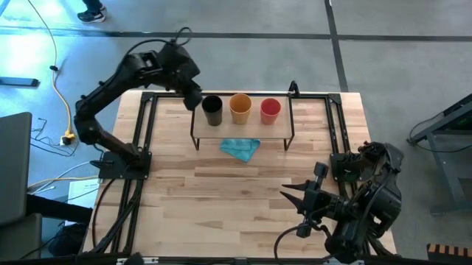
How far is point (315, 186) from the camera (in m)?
0.56
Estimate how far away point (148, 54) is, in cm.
65.4
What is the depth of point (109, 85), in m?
0.62
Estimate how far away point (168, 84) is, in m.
0.70
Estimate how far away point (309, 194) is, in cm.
49.9
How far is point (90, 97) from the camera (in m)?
0.63
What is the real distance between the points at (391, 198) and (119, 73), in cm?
68.5
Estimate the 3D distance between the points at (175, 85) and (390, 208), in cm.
62.0
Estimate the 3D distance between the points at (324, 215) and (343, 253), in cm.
8.7
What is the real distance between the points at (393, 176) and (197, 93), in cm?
55.1
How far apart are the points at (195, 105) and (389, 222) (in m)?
0.57
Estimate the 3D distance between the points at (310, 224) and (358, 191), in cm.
14.5
